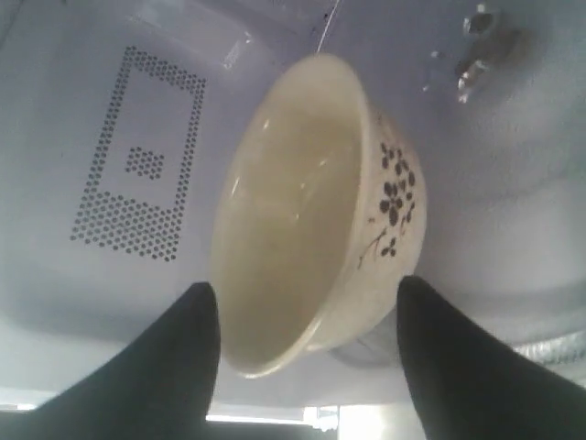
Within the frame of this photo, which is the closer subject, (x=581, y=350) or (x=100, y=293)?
(x=581, y=350)

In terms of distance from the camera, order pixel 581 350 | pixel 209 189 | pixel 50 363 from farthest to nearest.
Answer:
pixel 209 189, pixel 50 363, pixel 581 350

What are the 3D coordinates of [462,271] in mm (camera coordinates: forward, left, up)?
(161, -61, -25)

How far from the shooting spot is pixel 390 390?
177mm

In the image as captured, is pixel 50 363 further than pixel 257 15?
No

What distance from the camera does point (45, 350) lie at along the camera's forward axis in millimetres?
174

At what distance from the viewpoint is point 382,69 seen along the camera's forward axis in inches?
9.16

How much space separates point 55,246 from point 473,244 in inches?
6.79

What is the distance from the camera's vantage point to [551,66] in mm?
153

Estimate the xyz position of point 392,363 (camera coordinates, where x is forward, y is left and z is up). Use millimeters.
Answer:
(178, -39, -64)

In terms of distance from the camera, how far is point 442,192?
0.584ft

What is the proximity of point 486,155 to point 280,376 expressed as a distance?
0.453 feet

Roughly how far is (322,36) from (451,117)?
13.4 cm

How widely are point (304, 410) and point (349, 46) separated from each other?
198 millimetres

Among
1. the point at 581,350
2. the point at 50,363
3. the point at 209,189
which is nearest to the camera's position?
the point at 581,350

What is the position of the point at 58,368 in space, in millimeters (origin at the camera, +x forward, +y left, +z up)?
(175, 90, -64)

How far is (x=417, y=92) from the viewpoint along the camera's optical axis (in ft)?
0.677

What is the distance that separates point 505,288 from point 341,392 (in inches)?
3.51

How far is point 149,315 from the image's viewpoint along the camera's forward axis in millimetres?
206

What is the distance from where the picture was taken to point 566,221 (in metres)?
0.136

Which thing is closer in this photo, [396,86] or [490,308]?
[490,308]

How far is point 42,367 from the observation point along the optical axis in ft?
0.563

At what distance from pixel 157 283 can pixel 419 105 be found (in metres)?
0.148
